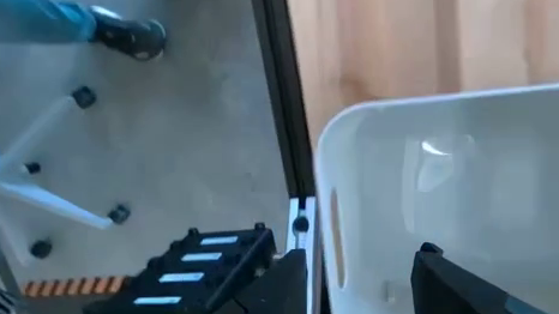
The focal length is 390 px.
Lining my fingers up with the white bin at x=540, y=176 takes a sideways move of 12.2 centimeters to the right.
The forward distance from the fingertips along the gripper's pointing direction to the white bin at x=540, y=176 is 13.2 centimeters.
